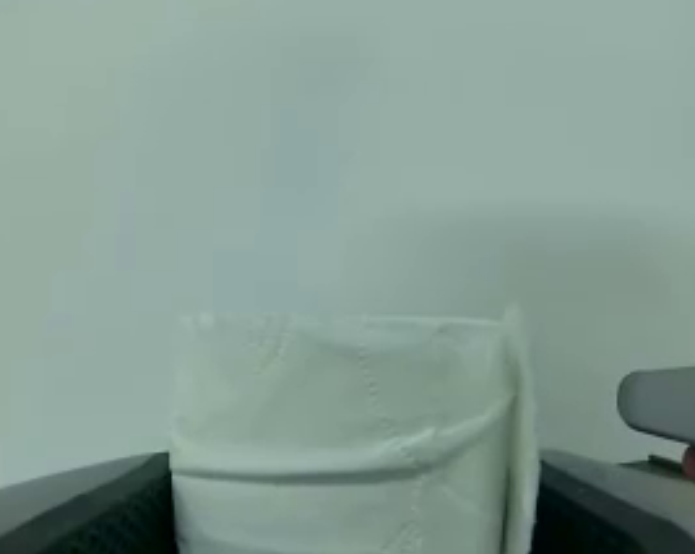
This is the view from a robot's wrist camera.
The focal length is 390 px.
Tell me how far into the scene the point at (105, 165) sits, measured from the camera. [inches]

13.6

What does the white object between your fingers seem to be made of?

Thin paper or tissue

Relative to the spot at (347, 544), how far back does the point at (508, 253) sit, in inches?

7.8

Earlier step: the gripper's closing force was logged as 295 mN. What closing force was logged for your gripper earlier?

The logged closing force was 295 mN.

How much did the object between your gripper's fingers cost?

I can't tell its cost from a photo.

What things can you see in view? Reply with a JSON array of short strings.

["white creased object with embossed dotted lines", "dark gripper fingers", "grey rounded part at the right edge", "small red item at the right edge", "plain pale surface"]

